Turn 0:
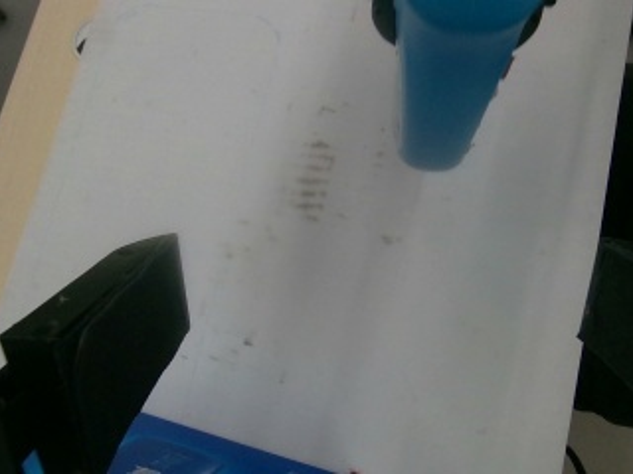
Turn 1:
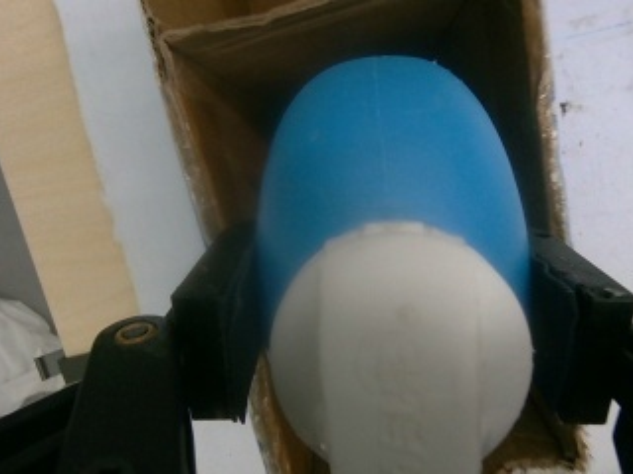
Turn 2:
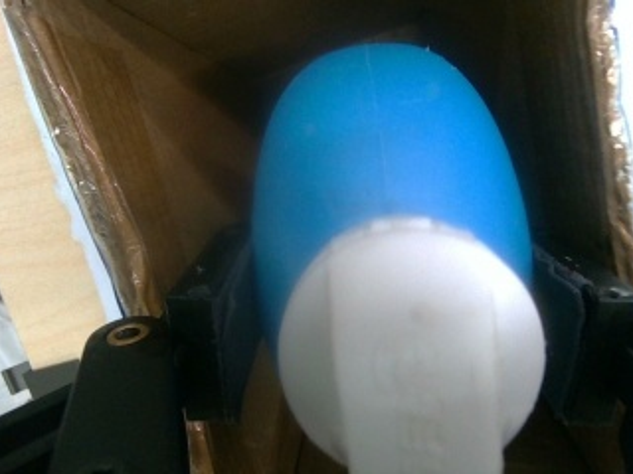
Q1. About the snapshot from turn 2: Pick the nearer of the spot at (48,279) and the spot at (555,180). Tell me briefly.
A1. Going with the spot at (555,180).

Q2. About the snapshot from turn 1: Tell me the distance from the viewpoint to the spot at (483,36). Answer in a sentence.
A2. The camera is 135 millimeters from the spot at (483,36).

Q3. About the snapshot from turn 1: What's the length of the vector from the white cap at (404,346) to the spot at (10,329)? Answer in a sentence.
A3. It's about 1267 millimeters.

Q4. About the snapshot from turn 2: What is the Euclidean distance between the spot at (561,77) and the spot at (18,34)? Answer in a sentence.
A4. The distance is about 104 millimeters.

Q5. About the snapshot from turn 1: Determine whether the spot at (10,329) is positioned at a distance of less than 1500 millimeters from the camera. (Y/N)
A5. Y

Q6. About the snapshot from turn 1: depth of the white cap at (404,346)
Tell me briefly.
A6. Looks like 57 millimeters.

